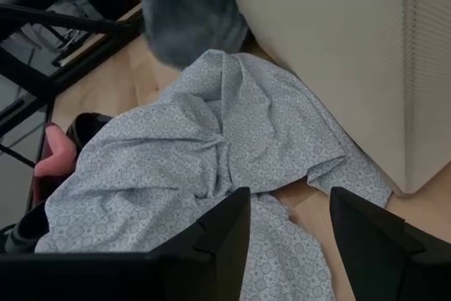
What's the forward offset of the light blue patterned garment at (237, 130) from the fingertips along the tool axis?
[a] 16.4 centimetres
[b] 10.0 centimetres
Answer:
[a] 16.4 centimetres
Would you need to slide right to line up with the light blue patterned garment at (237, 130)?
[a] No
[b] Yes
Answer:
[a] No
